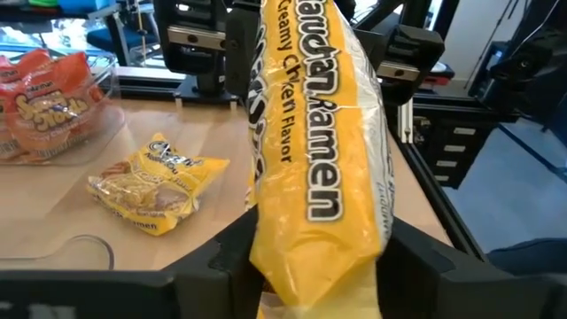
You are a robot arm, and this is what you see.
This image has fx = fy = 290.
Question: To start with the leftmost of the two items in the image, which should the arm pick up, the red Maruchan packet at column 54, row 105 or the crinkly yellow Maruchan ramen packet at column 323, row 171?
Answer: the red Maruchan packet

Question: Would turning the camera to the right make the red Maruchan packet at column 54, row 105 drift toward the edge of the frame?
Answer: yes

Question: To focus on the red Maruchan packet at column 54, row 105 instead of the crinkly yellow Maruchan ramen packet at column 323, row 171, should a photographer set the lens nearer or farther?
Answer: farther

